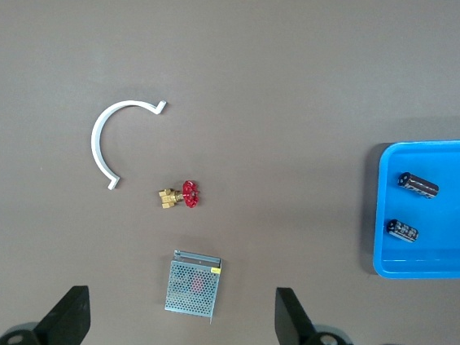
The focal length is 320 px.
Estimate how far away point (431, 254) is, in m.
0.625
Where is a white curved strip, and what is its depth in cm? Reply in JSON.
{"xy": [98, 125], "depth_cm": 59.9}
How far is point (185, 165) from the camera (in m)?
0.624
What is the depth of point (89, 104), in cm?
61.3
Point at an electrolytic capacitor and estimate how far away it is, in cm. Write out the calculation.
Pixel: (408, 181)
Opposite edges: (400, 177), (437, 193)
Apparent span = sqrt((437 - 400)^2 + (193 - 177)^2) = 40 px
Physical span: about 7.0 cm
Distance = focal length * physical span / apparent span = 320 * 7.0 / 40 = 56.0 cm
